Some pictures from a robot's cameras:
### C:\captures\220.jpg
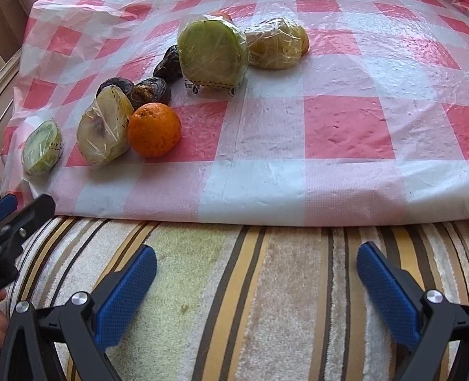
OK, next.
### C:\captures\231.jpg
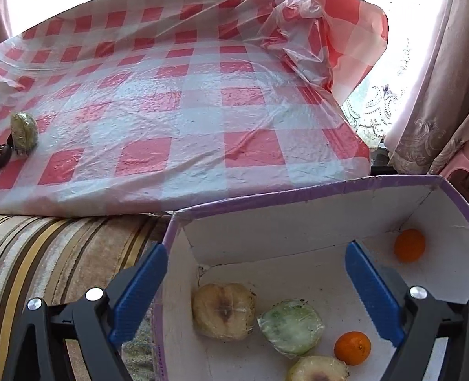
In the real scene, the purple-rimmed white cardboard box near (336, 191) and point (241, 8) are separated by 21 inches, point to point.
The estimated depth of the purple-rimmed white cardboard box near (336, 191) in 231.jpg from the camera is 8 inches.
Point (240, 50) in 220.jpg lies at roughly 6 inches from the camera.
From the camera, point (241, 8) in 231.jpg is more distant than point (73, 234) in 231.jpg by 11 inches.
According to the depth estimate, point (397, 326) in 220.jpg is 2 inches from the camera.
